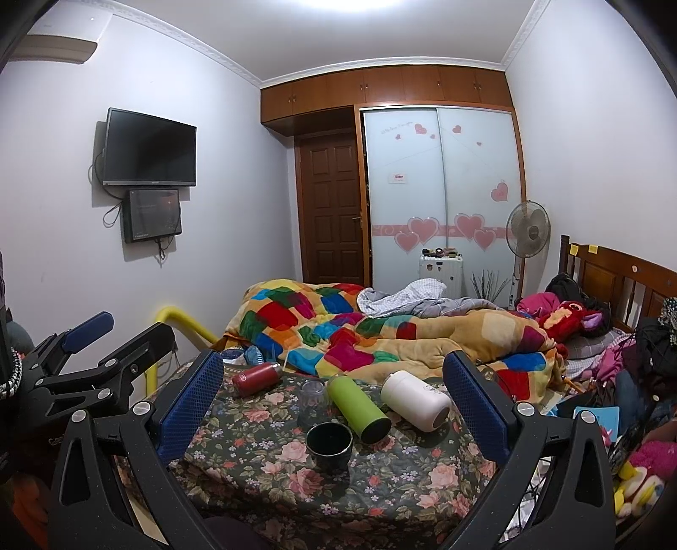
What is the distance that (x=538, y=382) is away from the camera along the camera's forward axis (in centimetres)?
56.0

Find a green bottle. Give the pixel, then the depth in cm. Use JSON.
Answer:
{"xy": [359, 402], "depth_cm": 45.5}

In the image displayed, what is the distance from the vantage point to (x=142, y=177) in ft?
3.485

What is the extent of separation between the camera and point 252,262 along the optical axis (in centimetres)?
233.1

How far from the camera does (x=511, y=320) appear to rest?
721 millimetres

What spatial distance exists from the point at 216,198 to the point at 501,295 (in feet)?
8.174

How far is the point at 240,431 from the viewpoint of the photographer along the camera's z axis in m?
0.455

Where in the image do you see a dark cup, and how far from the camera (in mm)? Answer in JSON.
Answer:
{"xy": [329, 440], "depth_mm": 371}

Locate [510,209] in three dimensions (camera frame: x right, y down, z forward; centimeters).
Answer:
(158.3, -62.1, 184.9)

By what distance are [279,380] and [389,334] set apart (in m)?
0.498

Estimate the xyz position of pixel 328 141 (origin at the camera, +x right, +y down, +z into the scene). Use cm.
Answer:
(-1.5, -160.8, 275.2)

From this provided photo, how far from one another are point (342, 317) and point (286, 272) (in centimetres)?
195.8

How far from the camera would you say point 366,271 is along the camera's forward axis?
7.795 feet

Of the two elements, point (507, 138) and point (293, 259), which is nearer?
point (507, 138)

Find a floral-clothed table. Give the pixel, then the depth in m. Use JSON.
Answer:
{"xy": [262, 453], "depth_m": 0.399}

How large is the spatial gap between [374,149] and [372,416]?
2.231m

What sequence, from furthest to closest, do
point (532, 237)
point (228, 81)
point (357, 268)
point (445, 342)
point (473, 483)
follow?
point (357, 268)
point (228, 81)
point (532, 237)
point (445, 342)
point (473, 483)

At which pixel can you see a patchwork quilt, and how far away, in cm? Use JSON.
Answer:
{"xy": [381, 334], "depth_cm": 98.5}

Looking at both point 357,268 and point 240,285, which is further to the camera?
point 357,268

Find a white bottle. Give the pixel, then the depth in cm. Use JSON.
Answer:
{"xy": [416, 400], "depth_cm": 42.1}

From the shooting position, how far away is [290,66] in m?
1.858

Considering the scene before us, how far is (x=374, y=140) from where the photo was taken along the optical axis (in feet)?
6.867

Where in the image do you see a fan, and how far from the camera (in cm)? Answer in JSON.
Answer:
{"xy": [529, 229], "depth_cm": 141.8}
